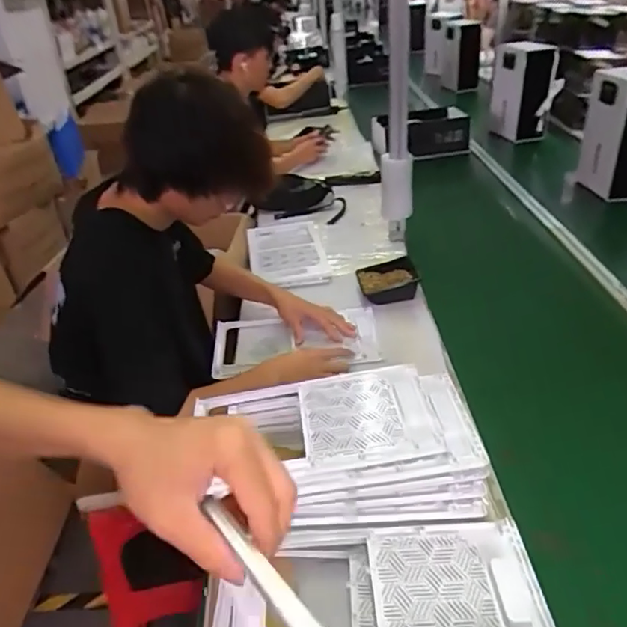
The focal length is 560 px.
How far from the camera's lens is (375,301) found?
4.319 ft

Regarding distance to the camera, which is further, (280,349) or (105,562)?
(105,562)

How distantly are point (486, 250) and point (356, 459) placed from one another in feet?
3.018

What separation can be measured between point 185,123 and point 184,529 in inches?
32.61

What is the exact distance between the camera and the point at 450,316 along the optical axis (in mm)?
1450

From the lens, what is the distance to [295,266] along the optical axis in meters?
1.462

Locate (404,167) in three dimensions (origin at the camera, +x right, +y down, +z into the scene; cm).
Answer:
(23.2, -37.3, 143.5)

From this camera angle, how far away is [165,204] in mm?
963

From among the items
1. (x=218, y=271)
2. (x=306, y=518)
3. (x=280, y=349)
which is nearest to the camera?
(x=306, y=518)

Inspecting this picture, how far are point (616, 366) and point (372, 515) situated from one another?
83.0cm

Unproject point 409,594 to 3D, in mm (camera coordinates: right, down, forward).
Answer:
(113, 330, 660)

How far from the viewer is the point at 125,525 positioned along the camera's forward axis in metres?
1.298

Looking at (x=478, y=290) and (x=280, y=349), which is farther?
(x=478, y=290)

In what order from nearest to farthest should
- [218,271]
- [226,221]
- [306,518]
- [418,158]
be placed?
[306,518], [218,271], [226,221], [418,158]

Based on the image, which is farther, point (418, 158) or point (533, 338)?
point (418, 158)

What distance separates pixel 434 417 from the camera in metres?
0.788

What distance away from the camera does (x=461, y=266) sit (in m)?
1.501

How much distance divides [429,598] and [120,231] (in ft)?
2.931

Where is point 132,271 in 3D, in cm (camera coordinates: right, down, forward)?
(-38.9, -9.1, 121.1)

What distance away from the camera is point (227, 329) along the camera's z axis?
127.5 cm

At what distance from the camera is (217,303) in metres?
1.371

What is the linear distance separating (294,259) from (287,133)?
4.773ft

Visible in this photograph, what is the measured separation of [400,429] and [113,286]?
745 millimetres
